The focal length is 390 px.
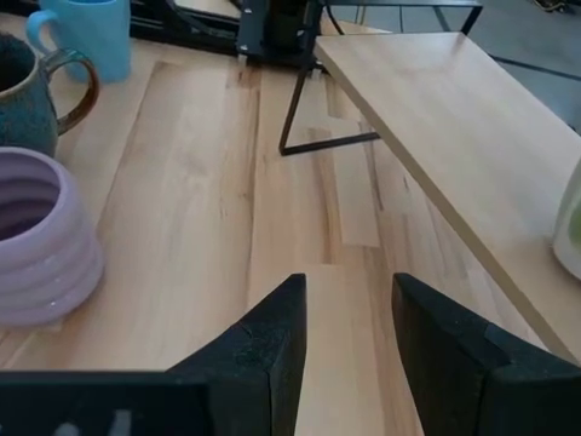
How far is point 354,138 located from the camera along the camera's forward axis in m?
0.510

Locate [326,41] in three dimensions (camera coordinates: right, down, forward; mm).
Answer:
(33, -159, 353)

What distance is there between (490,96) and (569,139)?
81 millimetres

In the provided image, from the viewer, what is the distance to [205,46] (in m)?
0.562

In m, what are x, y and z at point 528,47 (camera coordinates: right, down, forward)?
(1.825, -1.306, 2.871)

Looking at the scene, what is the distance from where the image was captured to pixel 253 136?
47.6 centimetres

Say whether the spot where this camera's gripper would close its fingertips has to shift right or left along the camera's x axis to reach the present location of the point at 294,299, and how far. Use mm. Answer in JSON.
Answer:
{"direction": "left", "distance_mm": 17}

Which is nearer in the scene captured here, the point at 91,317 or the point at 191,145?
the point at 91,317

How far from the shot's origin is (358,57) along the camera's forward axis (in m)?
0.349

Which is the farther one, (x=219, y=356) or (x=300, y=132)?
(x=300, y=132)

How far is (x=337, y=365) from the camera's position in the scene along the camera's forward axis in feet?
1.066

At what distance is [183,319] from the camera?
12.77 inches

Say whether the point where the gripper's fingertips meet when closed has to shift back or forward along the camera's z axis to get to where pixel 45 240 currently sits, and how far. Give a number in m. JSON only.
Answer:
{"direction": "forward", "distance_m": 0.134}

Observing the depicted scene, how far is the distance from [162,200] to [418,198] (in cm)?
29.0

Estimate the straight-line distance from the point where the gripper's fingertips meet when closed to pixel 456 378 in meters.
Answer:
0.043

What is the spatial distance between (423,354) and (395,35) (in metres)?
0.384

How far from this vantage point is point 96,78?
1.211ft

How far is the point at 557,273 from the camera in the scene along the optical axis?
239 millimetres

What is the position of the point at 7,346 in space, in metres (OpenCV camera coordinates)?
(-0.200, 0.091, 0.288)

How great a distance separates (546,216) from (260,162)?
0.952 ft

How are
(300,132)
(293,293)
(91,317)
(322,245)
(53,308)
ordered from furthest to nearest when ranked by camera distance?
(300,132)
(322,245)
(91,317)
(53,308)
(293,293)

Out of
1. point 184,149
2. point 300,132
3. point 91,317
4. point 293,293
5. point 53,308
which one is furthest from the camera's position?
point 300,132

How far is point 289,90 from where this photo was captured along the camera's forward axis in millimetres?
549

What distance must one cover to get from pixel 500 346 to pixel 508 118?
34.1 centimetres

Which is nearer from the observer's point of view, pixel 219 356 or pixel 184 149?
pixel 219 356

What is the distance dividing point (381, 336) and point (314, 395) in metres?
0.083

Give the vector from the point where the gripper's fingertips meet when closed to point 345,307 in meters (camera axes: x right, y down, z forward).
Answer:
(0.033, 0.063, 0.252)
